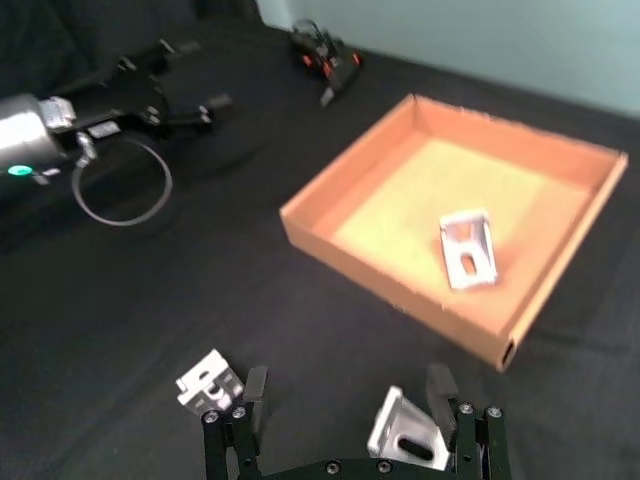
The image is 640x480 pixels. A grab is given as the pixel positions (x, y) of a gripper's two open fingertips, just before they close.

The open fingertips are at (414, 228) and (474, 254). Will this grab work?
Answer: No

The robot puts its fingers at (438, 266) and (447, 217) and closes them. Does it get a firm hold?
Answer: Yes

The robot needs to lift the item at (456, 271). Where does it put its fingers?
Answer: [[413, 248], [514, 245]]

